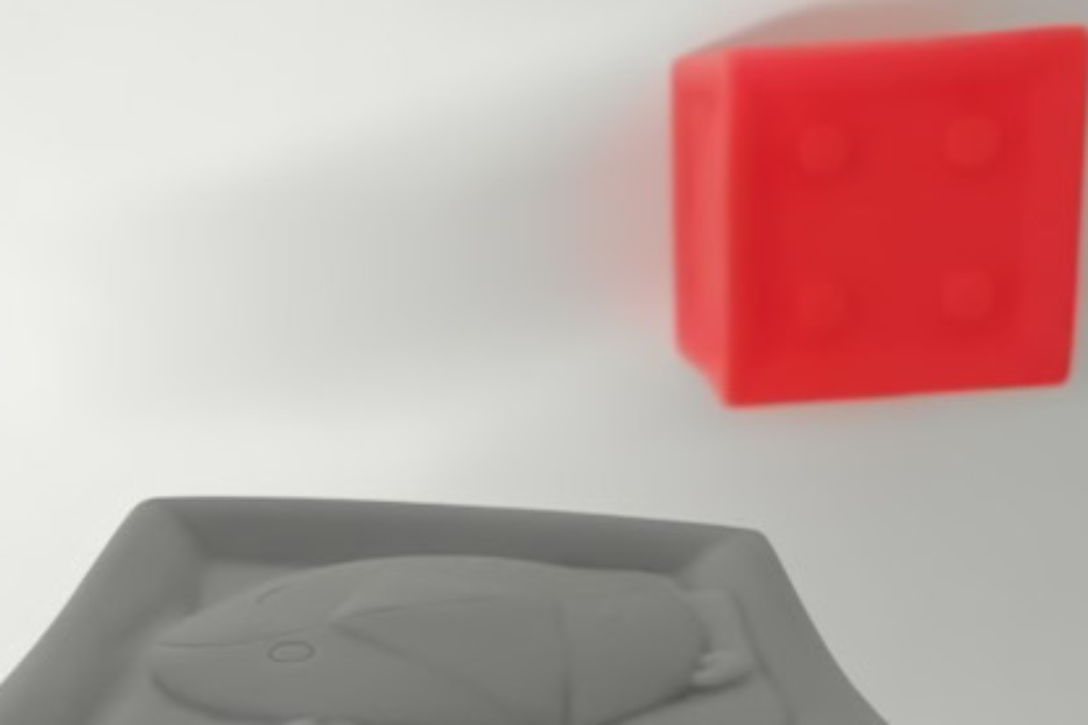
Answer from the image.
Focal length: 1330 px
distance from camera to the red cube at (881, 193)?
Answer: It's 20.2cm away.
teleop here, will the red cube at (881, 193) fit between the pads at 12cm open?
Answer: yes
